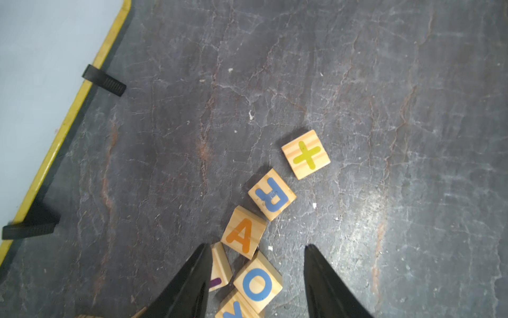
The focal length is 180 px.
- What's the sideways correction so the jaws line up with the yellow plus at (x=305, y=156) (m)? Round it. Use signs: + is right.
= 0.04
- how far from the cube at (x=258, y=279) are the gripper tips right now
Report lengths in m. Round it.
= 0.07
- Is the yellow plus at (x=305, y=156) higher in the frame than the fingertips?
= yes
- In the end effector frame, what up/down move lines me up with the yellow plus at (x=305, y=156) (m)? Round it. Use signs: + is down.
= -0.02
